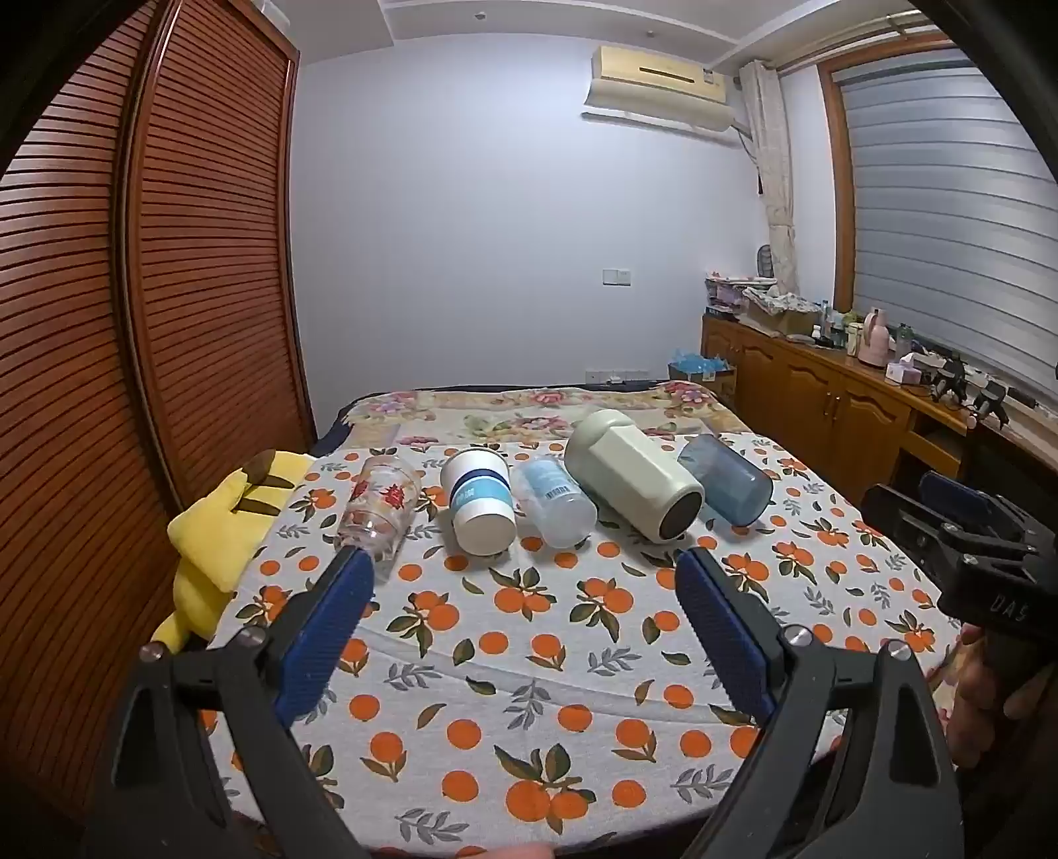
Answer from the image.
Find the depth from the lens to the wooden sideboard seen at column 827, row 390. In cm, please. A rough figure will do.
133 centimetres
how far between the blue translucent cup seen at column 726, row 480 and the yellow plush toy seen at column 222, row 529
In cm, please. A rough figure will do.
65 centimetres
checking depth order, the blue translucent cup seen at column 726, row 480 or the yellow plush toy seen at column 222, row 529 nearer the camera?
the blue translucent cup
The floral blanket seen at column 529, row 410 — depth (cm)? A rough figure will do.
140 centimetres
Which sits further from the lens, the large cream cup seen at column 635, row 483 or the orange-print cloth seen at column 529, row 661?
the large cream cup
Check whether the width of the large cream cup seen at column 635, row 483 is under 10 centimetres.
yep
